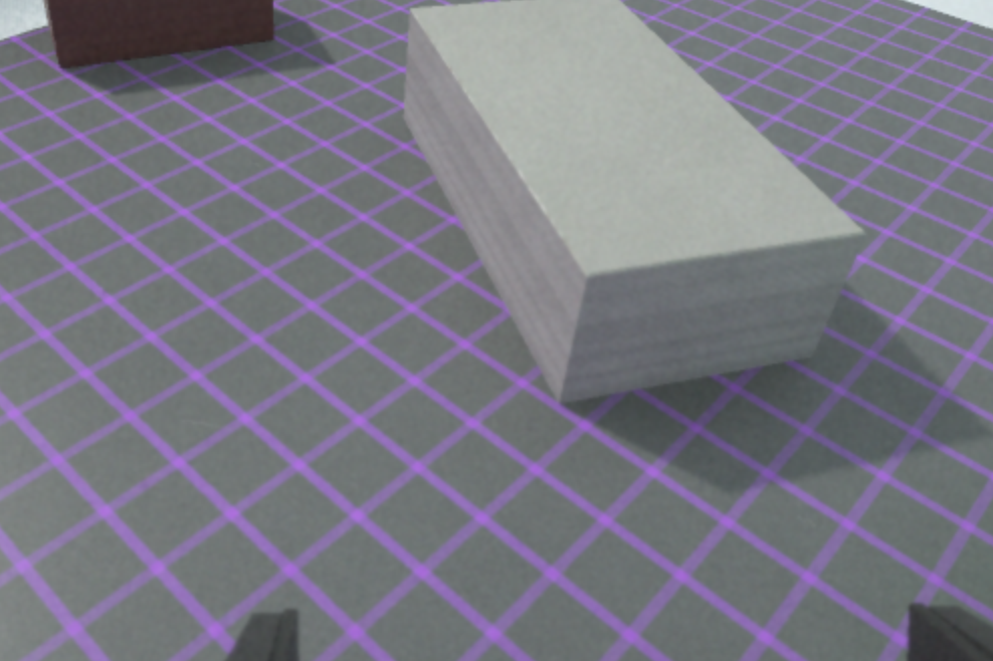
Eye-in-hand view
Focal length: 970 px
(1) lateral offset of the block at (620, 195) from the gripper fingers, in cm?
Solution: 1.6 centimeters to the right
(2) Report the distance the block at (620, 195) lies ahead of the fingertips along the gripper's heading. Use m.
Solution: roughly 0.066 meters
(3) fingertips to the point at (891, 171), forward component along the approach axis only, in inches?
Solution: roughly 5.6 inches
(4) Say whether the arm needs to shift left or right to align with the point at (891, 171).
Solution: right
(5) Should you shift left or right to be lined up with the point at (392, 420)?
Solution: left
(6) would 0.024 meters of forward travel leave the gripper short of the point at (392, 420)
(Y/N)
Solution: Y
